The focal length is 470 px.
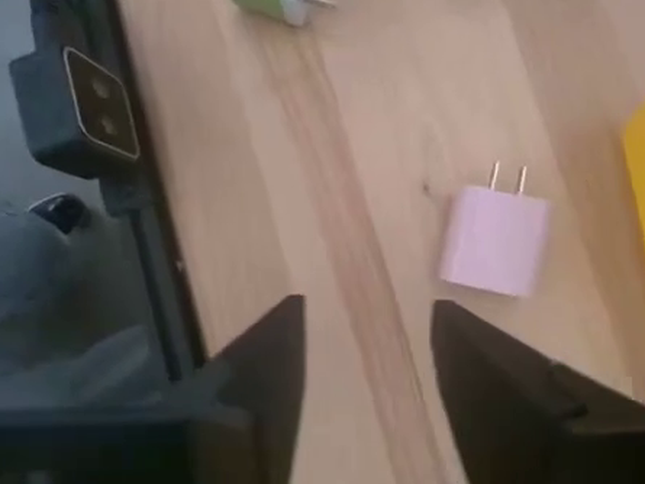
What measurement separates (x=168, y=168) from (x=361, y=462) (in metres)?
0.172

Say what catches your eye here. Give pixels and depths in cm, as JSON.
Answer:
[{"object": "black frame rail", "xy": [150, 258], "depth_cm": 23.4}]

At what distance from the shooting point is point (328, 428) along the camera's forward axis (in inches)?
8.74

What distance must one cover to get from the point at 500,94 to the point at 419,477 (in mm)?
186

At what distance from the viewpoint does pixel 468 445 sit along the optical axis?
0.267 feet

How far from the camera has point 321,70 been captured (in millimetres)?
237

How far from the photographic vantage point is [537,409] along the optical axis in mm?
61

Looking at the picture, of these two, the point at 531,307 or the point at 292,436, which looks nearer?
the point at 292,436

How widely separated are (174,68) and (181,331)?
13.4 centimetres

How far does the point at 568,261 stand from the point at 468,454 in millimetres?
166

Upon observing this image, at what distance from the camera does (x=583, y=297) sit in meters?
0.216

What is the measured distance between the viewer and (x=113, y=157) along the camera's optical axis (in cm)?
20.6

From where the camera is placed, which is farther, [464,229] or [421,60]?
[421,60]

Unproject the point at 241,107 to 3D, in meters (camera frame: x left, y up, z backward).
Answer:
(0.041, 0.068, -0.240)

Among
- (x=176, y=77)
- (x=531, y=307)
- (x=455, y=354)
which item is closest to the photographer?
(x=455, y=354)

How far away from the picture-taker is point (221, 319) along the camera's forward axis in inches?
9.11

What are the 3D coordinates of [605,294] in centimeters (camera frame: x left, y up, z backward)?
(-13.1, -2.4, -21.5)

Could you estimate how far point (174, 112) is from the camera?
24.3 centimetres
